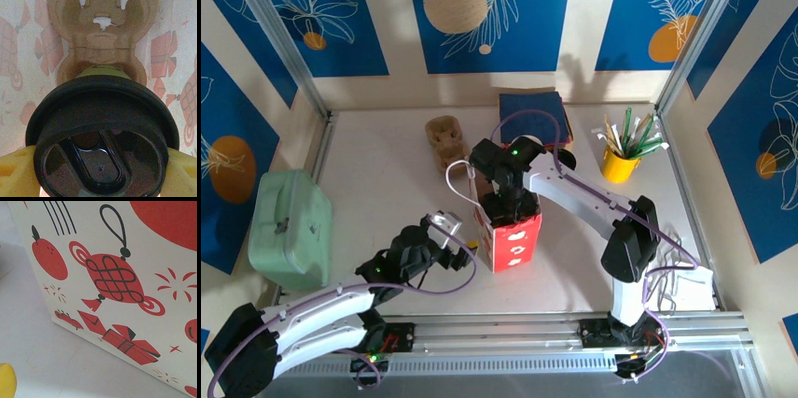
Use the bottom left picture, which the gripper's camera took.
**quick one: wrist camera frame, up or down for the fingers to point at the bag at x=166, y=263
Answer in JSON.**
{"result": "up"}

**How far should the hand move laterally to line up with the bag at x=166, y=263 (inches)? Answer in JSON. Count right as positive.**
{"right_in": 0.9}

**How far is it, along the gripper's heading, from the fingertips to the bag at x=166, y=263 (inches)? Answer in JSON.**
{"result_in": 1.1}

